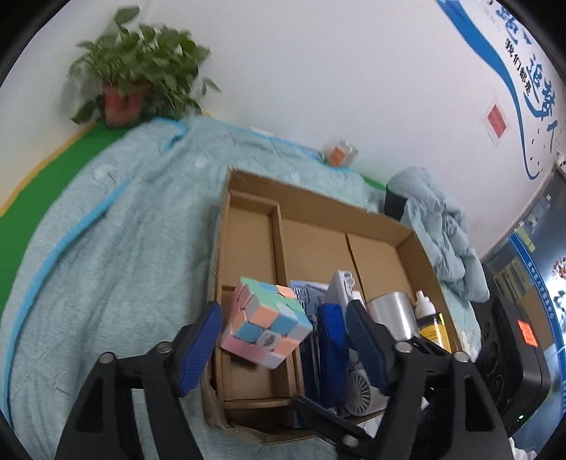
[INFO] the spot at pixel x=218, y=381 vs the cardboard box located at x=318, y=201 farther: The cardboard box located at x=318, y=201
[INFO] the pastel puzzle cube located at x=266, y=323 → the cardboard box located at x=318, y=201 length: 31.3 cm
[INFO] nearest pick (the spot at pixel x=381, y=198, the pastel puzzle cube located at x=266, y=323): The pastel puzzle cube located at x=266, y=323
